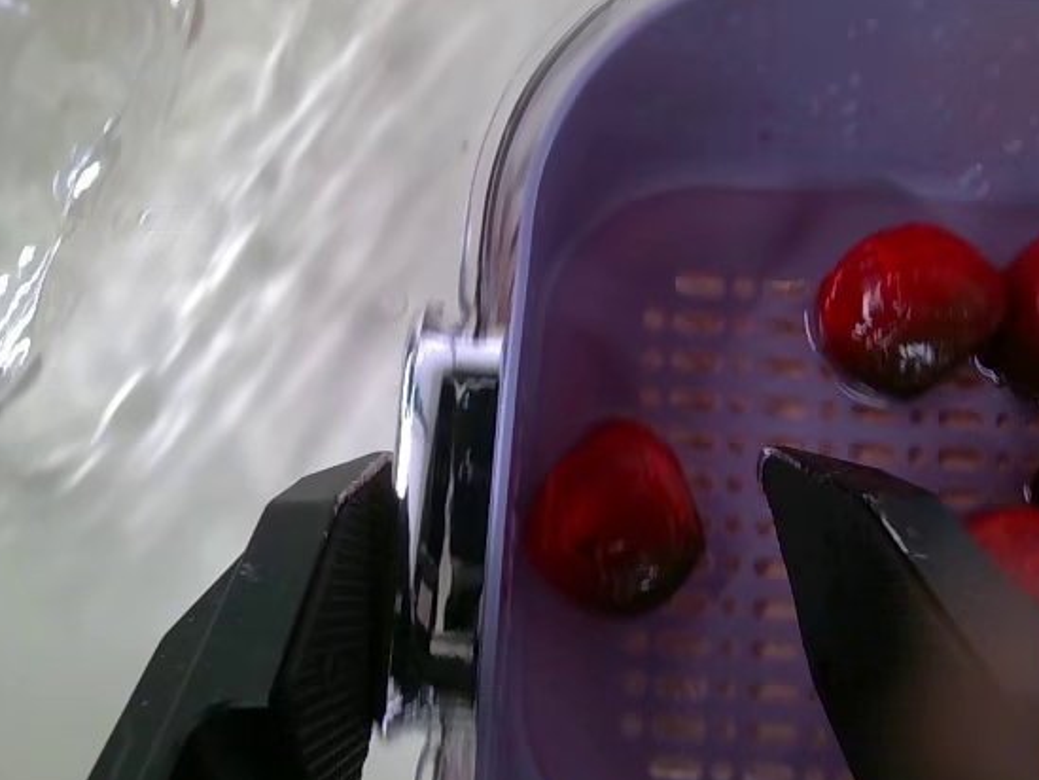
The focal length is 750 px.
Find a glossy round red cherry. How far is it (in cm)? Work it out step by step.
Location: (614, 536)
Endpoints: (558, 461), (680, 583)
Apparent size = √((680 - 558)² + (583 - 461)²) = 173 px
Real size ≈ 2.8 cm
Distance from the camera = focal length × real size / apparent size = 750 × 2.8 / 173 = 12.1 cm
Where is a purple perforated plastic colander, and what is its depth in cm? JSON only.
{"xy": [773, 114], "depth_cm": 12.1}
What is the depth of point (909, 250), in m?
0.125
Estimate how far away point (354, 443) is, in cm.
16.1
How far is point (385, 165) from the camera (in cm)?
16.5
